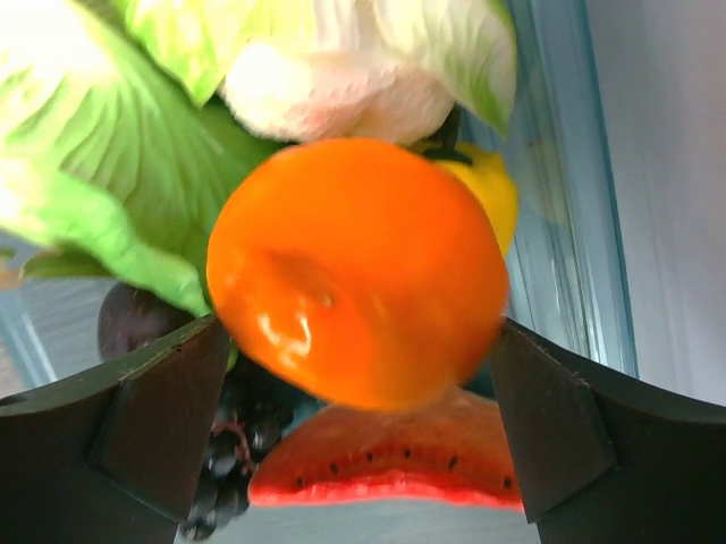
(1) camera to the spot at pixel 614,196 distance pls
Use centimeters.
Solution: I'd estimate 21.1 centimeters.
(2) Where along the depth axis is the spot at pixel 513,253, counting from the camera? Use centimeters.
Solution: It's about 22.6 centimeters away.
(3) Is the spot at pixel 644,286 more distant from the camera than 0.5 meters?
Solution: no
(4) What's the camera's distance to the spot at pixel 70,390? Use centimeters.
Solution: I'd estimate 8.1 centimeters.
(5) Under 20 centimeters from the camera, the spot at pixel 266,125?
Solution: yes
